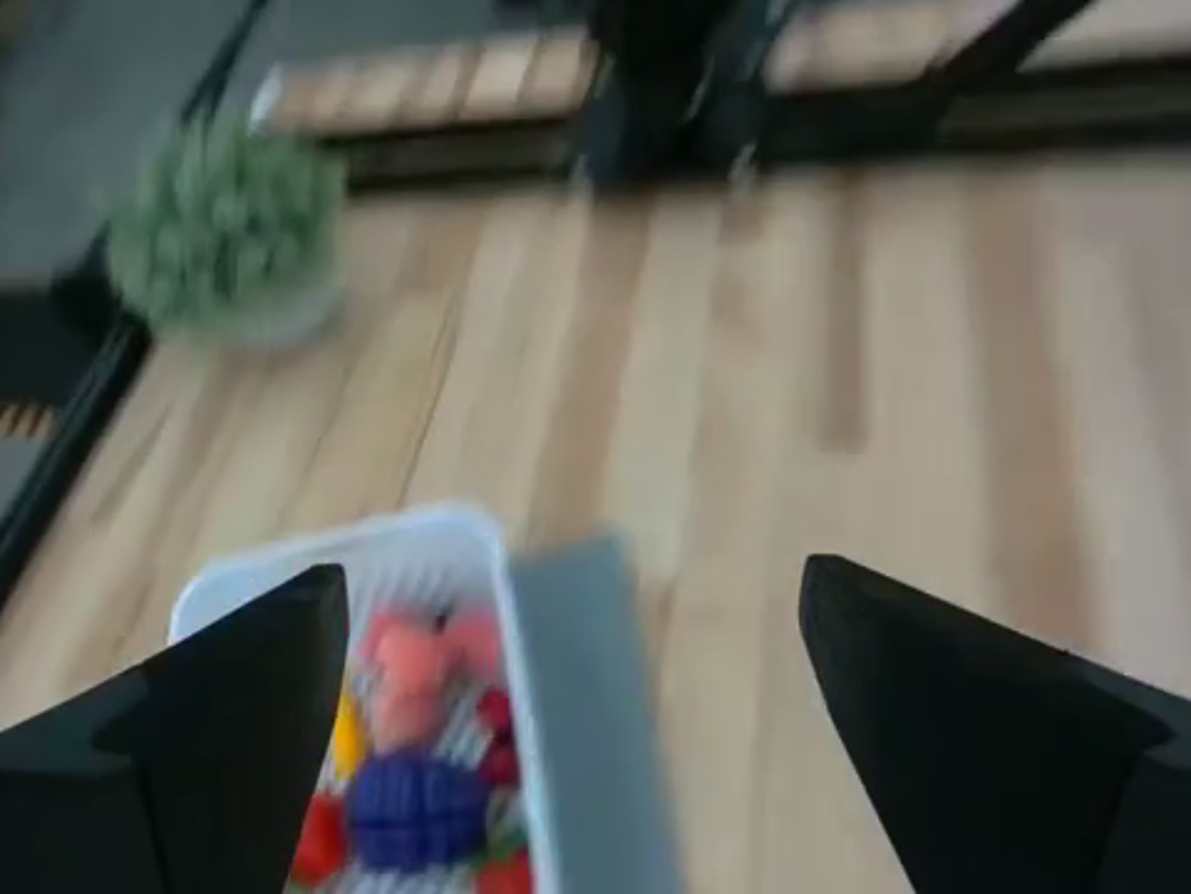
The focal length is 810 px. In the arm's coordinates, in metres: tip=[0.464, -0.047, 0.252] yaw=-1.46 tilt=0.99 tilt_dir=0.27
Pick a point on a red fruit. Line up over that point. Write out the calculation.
Red fruit: at (321, 848)
Spot straight below the gripper: (682, 877)
Offset right in the image ≈ -0.142 m
Offset up in the image ≈ 0.012 m
Image right, in the arm's axes = (cos(yaw), sin(yaw)) = (cos(-1.46), sin(-1.46)) = (0.111, -0.994)
Image up, in the arm's axes = (-sin(yaw), cos(yaw)) = (0.994, 0.111)
Move = offset right * image right + offset up * image up = -0.142 * (0.111, -0.994) + 0.012 * (0.994, 0.111) = (-0.004, 0.142) m
Target = tip + move = (0.464, -0.047) + (-0.004, 0.142) = (0.460, 0.095) m
Distance to move = sqrt((-0.004)^2 + 0.142^2) = 0.142 m
Lined up already (within 0.02 m)? 0.142 >= 0.02, so no
